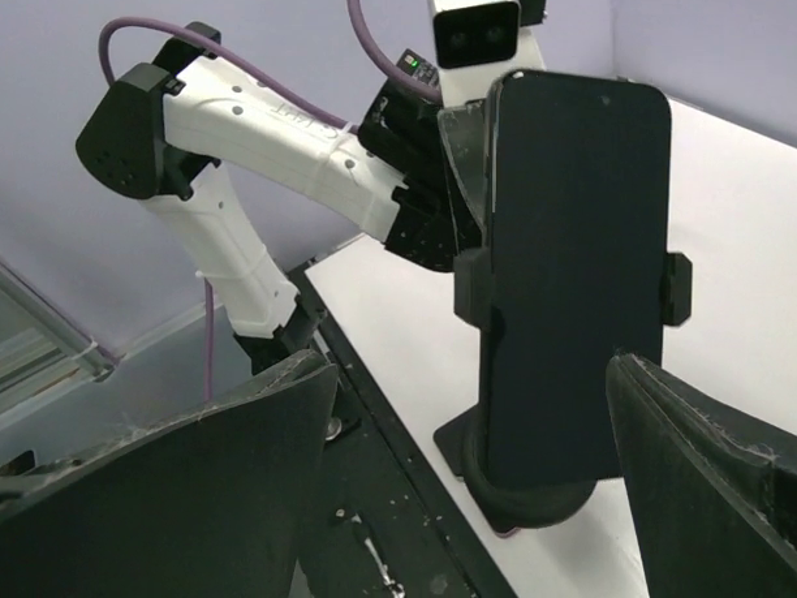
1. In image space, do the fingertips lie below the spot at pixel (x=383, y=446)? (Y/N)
N
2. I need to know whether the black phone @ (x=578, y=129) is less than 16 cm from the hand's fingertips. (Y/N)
Y
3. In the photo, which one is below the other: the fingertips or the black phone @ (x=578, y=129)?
the fingertips
